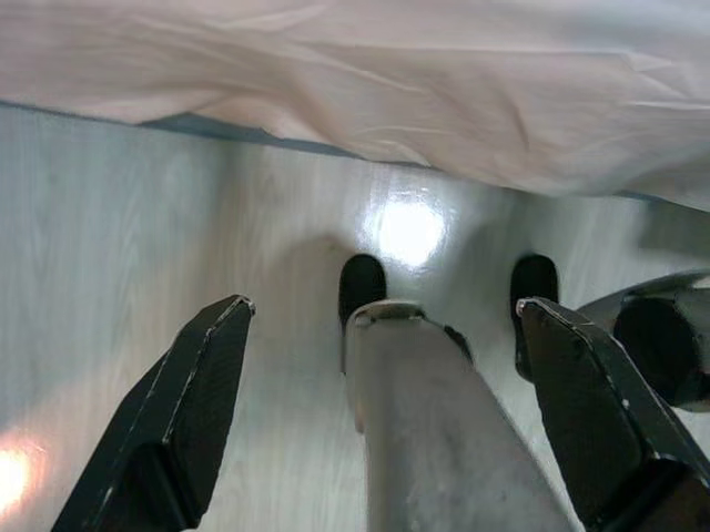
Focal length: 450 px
Ranking the spot at (190, 359) and the spot at (283, 394) by distance from the camera, which comes out farther? The spot at (283, 394).
How far away from the viewer does the spot at (286, 347) sit? Roughly is fine. Write numbers in words. Six hundred sixty-two millimetres.
The spot at (313, 463) closer than 400 millimetres to the lens? (yes/no) No.
For this image, determine the depth of the spot at (652, 308). Roughly is fine. Write numbers in words. Two hundred sixty-seven millimetres.
What is the depth value of the spot at (459, 503)? Roughly is fine. Write numbers in words. One hundred forty-three millimetres.
Work out how far the spot at (108, 165) is from the camera's viewpoint. Roughly is fine. Write numbers in words. Six hundred twenty-two millimetres.
Please give distance of the spot at (283, 394) from the spot at (313, 463). Roughly is fine. Write numbers in words. One hundred twenty-two millimetres.
